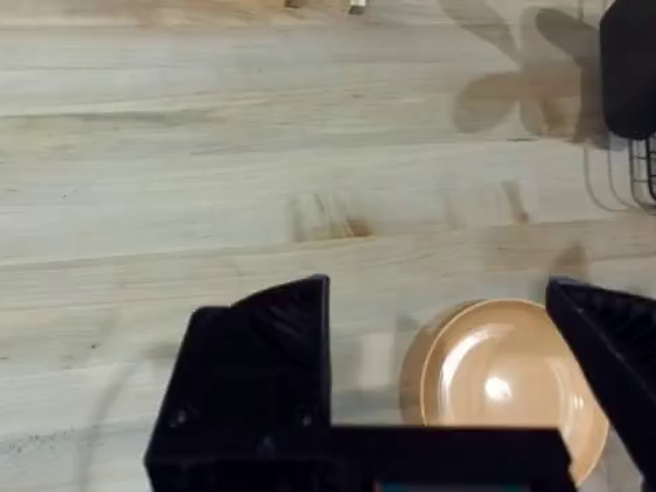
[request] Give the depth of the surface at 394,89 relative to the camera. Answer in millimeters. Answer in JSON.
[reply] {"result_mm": 516}
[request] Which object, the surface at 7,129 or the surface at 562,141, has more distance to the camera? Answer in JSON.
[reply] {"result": "surface at 562,141"}
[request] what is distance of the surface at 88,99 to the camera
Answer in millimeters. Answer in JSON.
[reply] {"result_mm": 466}
